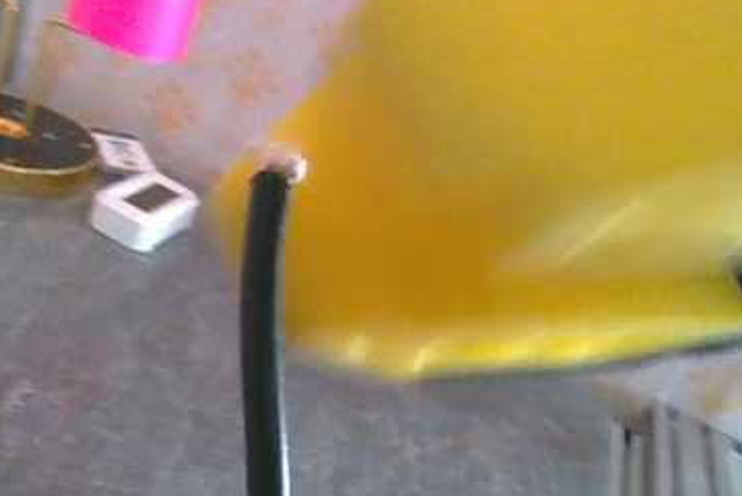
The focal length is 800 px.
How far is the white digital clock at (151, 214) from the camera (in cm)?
61.5
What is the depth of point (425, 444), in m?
0.516
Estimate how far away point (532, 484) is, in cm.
52.1
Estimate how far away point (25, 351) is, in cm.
45.2
